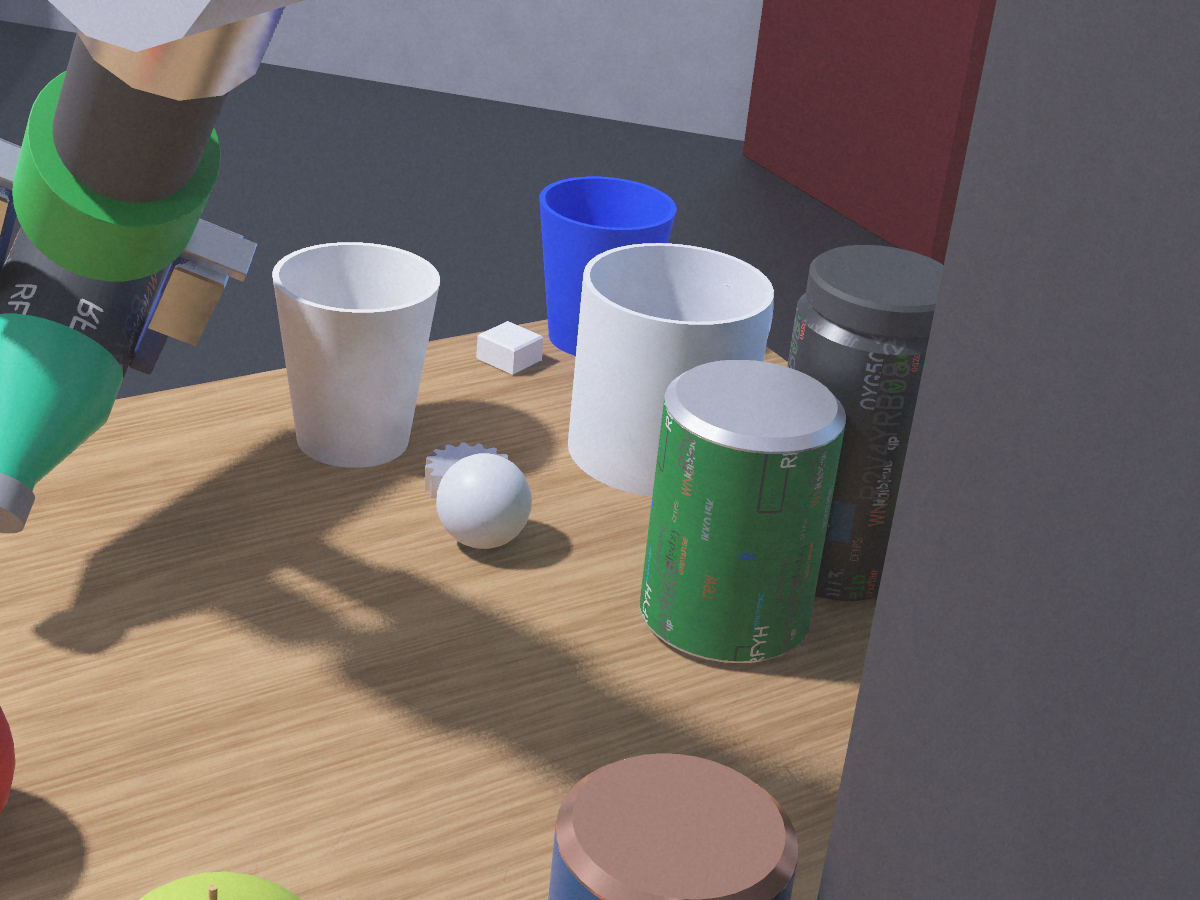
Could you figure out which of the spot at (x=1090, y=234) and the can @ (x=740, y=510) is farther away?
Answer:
the can @ (x=740, y=510)
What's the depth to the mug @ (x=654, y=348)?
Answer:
roughly 834 millimeters
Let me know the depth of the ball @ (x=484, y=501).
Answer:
roughly 793 millimeters
